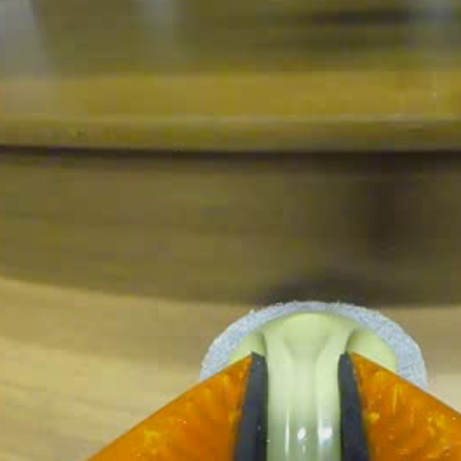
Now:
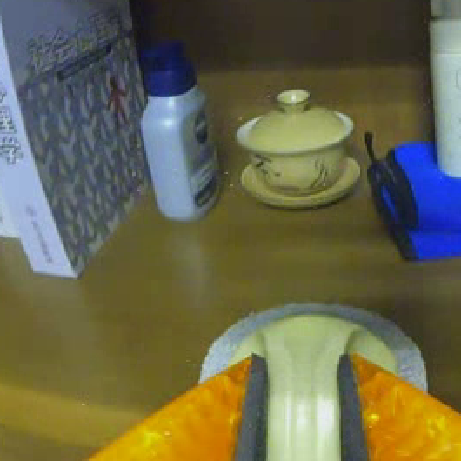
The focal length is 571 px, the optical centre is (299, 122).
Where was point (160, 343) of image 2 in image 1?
[112, 25]
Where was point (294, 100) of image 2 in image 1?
out of view
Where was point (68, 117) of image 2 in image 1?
out of view
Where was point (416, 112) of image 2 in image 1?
out of view
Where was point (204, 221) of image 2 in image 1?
out of view
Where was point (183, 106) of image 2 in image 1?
out of view
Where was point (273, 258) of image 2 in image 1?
out of view
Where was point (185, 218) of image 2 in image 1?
out of view
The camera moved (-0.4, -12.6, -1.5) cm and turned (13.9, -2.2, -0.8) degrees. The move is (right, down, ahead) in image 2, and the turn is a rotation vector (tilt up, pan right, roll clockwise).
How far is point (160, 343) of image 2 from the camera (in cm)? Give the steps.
Same point in image 1: (112, 25)
Lens distortion: too large to triangulate
Depth ≈ 27.7 cm
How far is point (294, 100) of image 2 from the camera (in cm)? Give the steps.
Same point in image 1: out of view, so can't triangulate
Depth ≈ 40.2 cm
